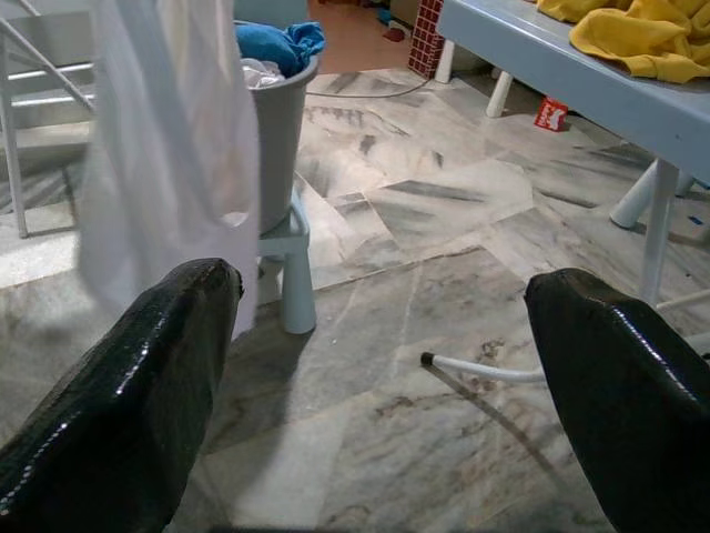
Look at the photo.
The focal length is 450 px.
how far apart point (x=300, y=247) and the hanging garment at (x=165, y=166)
Around 560 millimeters
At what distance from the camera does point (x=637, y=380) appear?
Around 66 millimeters
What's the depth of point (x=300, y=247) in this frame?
Around 866 millimeters
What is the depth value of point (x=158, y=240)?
Around 329 millimeters
